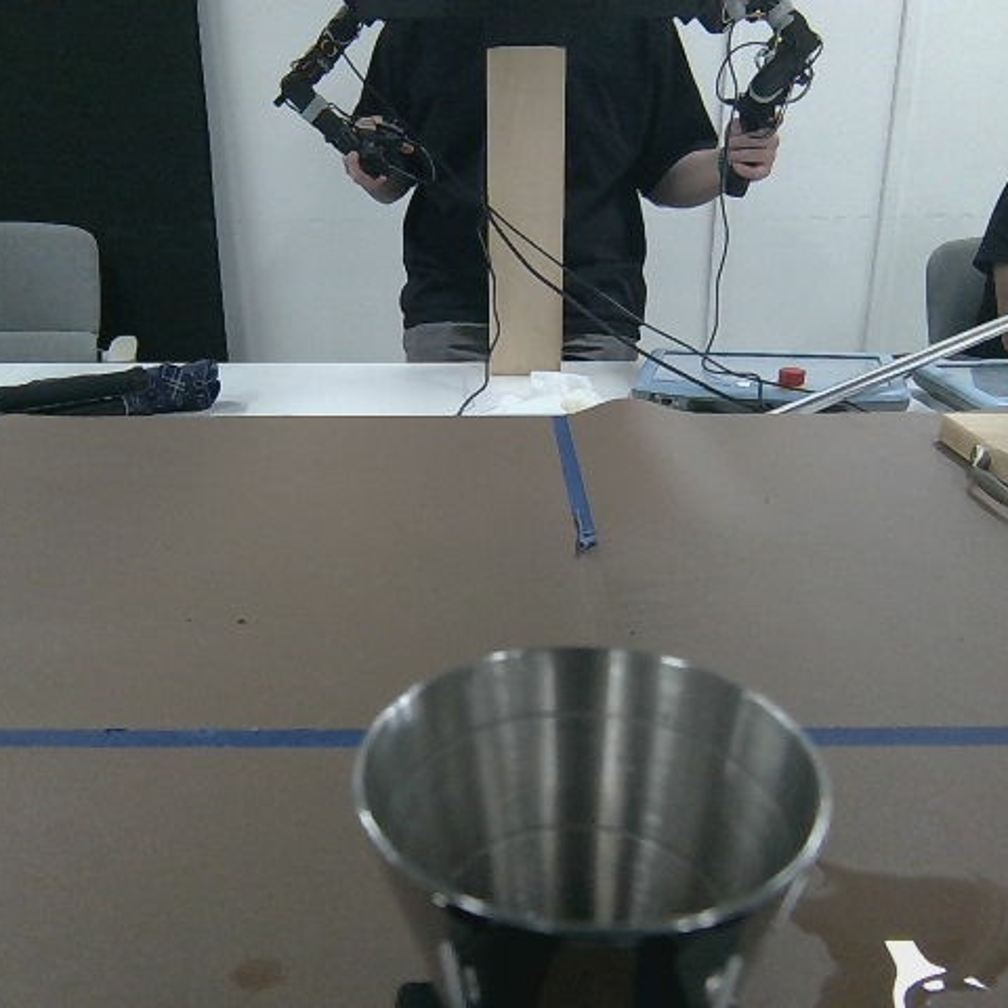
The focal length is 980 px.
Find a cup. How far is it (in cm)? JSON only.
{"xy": [593, 820], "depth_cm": 12.8}
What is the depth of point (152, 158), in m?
2.238
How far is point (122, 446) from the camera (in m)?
0.632
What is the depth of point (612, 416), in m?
0.670
